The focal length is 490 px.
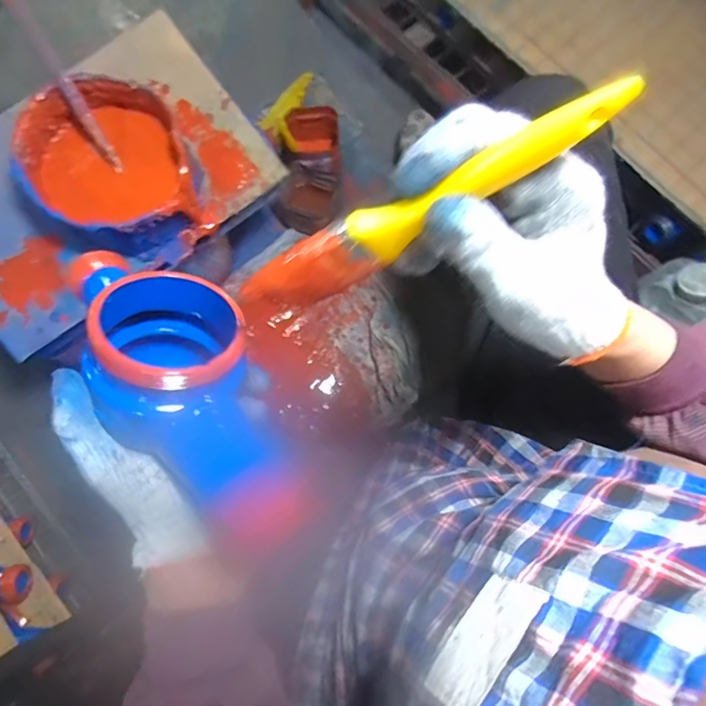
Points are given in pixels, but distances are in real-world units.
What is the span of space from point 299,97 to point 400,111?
0.642 feet

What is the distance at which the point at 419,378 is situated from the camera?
2.450 ft

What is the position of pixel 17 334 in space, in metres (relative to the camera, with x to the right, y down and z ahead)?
(-0.371, -0.021, 0.541)

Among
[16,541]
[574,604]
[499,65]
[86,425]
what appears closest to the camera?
[574,604]

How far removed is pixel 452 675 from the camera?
0.20 meters

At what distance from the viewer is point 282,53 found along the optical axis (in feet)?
3.02

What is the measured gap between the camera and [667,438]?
0.29 m

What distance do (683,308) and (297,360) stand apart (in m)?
0.51

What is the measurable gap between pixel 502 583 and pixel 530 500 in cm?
5.4

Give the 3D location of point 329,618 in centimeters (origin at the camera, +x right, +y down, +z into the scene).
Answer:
(-1.9, 21.6, 39.8)

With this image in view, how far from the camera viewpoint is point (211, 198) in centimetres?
57.9

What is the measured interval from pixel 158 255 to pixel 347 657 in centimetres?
45.6

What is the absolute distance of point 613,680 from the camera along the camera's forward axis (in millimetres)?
160

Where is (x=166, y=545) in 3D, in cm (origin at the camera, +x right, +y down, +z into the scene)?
(-11.0, 11.3, 28.8)

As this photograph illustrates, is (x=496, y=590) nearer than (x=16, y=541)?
Yes

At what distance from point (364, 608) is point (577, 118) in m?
0.33

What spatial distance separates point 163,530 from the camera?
0.941ft

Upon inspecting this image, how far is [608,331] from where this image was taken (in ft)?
0.81

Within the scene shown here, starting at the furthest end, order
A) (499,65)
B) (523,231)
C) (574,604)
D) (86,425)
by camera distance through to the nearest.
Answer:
1. (499,65)
2. (86,425)
3. (523,231)
4. (574,604)

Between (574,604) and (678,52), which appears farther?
(678,52)

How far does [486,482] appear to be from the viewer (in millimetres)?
378

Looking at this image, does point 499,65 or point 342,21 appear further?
point 342,21

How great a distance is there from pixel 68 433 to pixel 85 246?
375 mm
